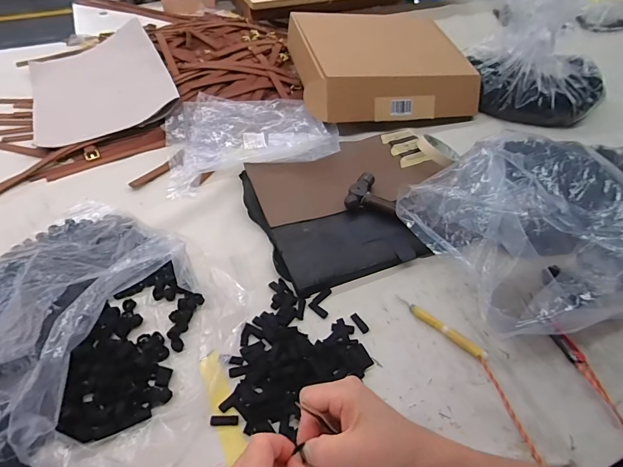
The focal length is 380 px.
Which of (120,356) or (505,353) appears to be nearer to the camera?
(120,356)

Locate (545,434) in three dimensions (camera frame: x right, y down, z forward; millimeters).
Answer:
(259, 222, 421)

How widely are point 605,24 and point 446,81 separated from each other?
110.1 cm

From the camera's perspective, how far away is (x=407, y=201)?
23.56 inches

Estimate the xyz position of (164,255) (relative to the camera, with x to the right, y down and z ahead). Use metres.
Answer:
(-0.160, 0.024, 0.414)

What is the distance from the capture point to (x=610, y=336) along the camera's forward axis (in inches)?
20.28

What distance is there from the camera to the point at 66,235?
55.7cm

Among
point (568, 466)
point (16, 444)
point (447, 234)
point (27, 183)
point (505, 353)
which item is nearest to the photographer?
point (16, 444)

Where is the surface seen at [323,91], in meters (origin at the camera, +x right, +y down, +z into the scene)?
(0.023, -0.274, 0.738)

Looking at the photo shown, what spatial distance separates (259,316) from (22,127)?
0.65 metres

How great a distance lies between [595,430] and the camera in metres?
0.43

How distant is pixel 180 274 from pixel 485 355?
0.39 meters

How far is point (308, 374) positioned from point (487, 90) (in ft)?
2.56

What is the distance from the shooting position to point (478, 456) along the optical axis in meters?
0.32

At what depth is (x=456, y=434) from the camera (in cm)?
41.6

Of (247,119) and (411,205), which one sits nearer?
(411,205)

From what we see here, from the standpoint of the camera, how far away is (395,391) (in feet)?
1.47

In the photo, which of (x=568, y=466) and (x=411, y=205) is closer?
(x=568, y=466)

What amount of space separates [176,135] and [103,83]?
254 millimetres

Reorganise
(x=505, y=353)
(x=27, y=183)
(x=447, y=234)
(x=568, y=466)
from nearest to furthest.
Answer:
1. (x=568, y=466)
2. (x=505, y=353)
3. (x=447, y=234)
4. (x=27, y=183)

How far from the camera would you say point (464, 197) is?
0.58m

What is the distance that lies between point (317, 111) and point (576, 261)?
513 mm

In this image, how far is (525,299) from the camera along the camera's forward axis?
551 mm
